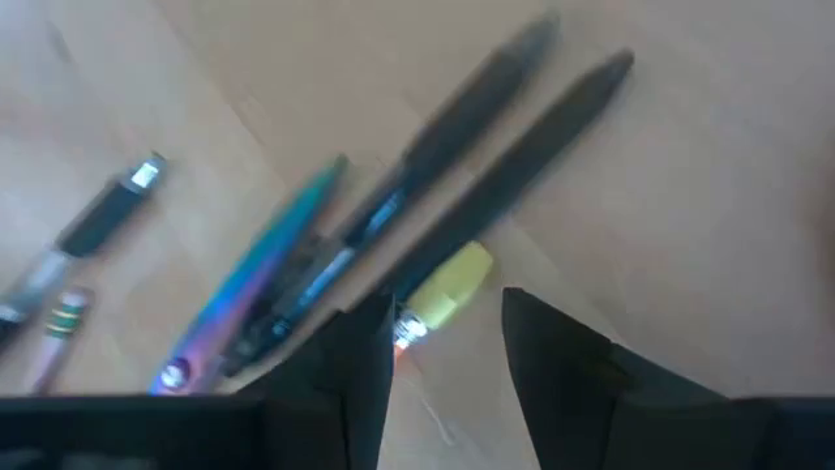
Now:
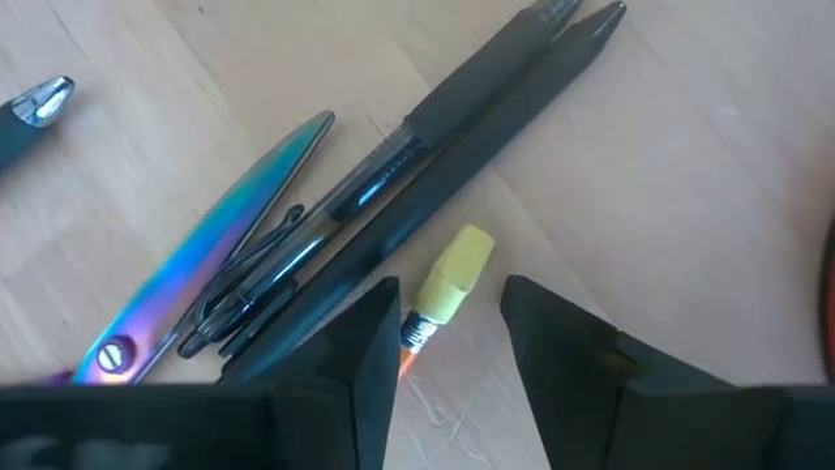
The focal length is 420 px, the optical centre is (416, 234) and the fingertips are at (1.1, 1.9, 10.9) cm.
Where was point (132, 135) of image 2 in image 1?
[199, 193]
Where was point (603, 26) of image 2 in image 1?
[612, 77]
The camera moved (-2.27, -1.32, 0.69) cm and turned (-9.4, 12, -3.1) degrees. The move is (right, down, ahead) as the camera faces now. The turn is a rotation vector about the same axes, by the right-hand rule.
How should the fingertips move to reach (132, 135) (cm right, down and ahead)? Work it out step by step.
Same point in image 1: (199, 193)
Lens distortion: small
Without the rotation = (199, 193) rotated by (9.4, -12, 3.1) degrees = (66, 93)
Parallax in x = 66 - 132 = -66 px
Pixels from centre = 66 - 416 = -350 px
Depth = (focal length * move right - pixels from centre * move ahead) / parallax = (420 * (-2.27) - (-350) * 0.69) / (-66) = (-953.4 - (-241.5)) / (-66) = -711.9 / (-66) = 10.8 cm
Right of the camera = (x - centre x) * depth / focal length = (132 - 416) * 10.8 / 420 = -7.3 cm
Down from the camera = (y - centre y) * depth / focal length = (135 - 234) * 10.8 / 420 = -2.5 cm
Offset = (right, down, depth) - fingertips = (-7.3, -2.5, 10.8) - (1.1, 1.9, 10.9) = (-8.4, -4.4, -0.1) cm
Between the fingers? no
